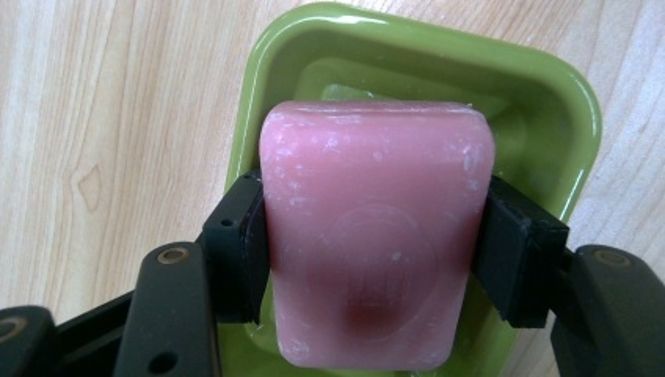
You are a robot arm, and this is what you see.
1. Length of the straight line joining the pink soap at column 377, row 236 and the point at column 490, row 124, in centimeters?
About 5.2cm apart.
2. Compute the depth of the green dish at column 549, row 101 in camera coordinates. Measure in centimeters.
About 8.6cm.
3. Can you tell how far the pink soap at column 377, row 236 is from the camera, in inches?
Looks like 2.9in.
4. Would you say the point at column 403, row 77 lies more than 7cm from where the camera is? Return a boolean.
true
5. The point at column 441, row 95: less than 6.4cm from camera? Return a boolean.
false
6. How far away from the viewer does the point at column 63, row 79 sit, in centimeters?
The depth is 13.9cm.
